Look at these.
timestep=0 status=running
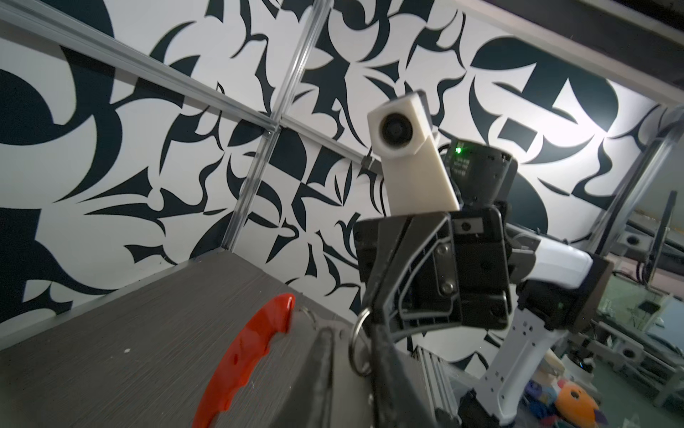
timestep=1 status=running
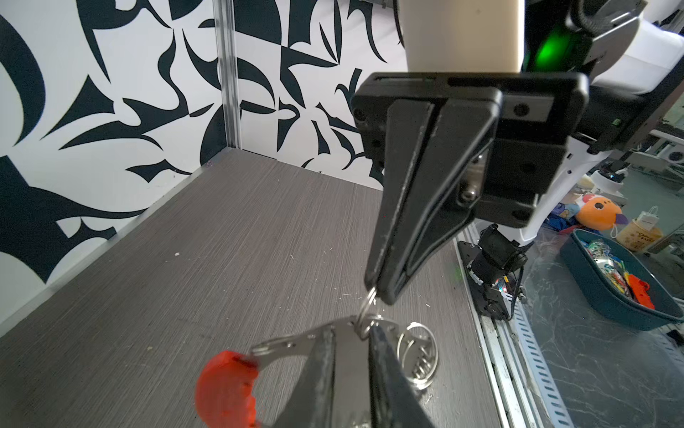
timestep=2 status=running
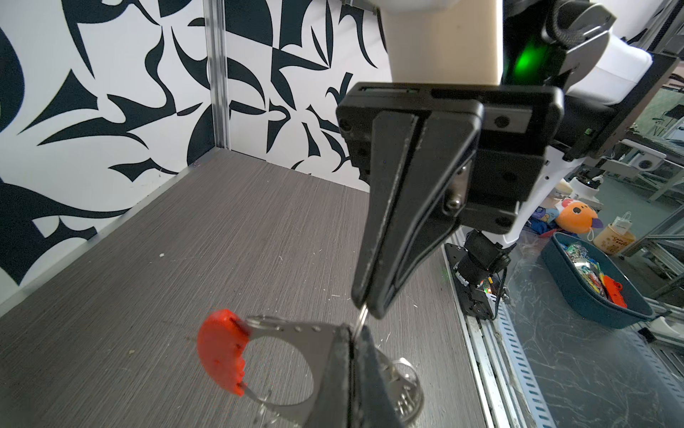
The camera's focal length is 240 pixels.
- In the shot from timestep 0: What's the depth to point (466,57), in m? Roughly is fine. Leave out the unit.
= 0.71
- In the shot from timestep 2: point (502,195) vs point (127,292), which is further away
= point (127,292)
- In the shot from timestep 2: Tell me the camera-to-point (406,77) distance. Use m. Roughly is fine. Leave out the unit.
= 0.12
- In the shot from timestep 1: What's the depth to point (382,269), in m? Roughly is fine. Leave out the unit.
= 0.09
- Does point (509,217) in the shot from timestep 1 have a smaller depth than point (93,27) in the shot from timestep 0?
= yes
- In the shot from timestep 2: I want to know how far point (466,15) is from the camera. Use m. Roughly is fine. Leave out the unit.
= 0.08
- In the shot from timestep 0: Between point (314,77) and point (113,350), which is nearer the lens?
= point (113,350)
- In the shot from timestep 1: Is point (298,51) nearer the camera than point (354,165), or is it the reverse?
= point (298,51)
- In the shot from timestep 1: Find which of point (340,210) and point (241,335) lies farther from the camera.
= point (340,210)
